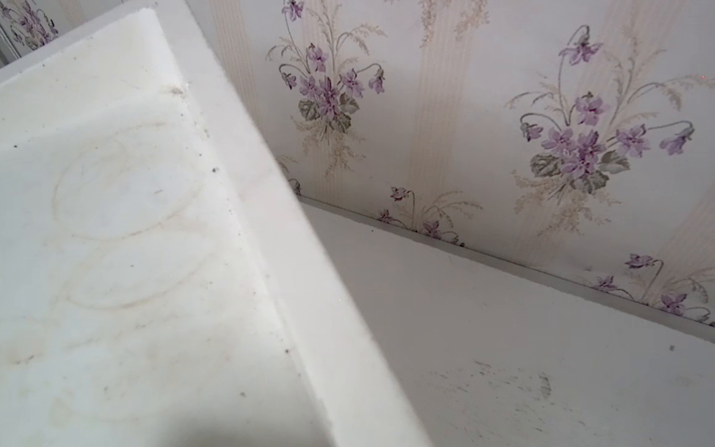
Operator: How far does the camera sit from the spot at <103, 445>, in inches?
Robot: Around 3.8in.
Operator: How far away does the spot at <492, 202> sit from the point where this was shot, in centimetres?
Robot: It's roughly 42.5cm from the lens.
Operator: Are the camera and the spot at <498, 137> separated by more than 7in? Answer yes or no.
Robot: Yes.
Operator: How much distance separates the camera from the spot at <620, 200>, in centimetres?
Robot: It's 37.5cm away.
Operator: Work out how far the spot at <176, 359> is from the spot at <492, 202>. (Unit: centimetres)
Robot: 36.6cm or so.
